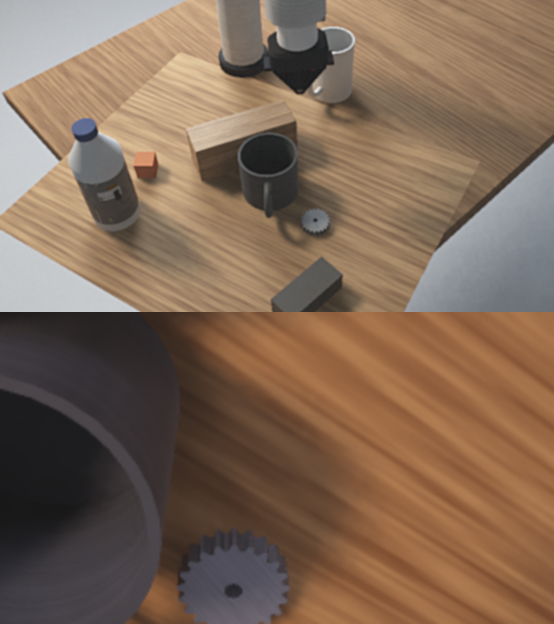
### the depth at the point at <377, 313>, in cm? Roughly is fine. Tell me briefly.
Its depth is about 22 cm.

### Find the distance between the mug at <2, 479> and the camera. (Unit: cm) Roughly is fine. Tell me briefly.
24 cm or so.

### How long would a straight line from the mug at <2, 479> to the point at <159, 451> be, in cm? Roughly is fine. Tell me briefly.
Around 9 cm, point to point.

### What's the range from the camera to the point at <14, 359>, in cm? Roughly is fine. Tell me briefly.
The depth is 15 cm.

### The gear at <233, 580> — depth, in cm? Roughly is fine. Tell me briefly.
Somewhere near 26 cm.

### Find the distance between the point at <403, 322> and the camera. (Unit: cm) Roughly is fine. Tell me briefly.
23 cm or so.

